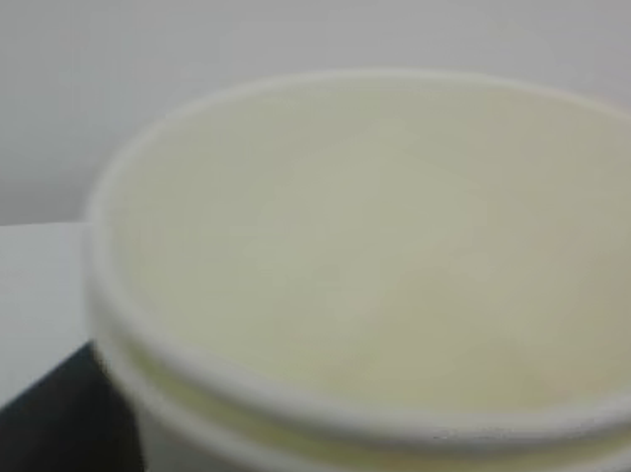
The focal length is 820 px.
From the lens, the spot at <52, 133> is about 10.3in away.
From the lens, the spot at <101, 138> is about 10.4in away.
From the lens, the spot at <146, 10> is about 9.6in away.
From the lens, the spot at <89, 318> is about 7.9in away.
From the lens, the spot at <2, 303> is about 8.6in away.
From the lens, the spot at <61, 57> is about 9.8in away.
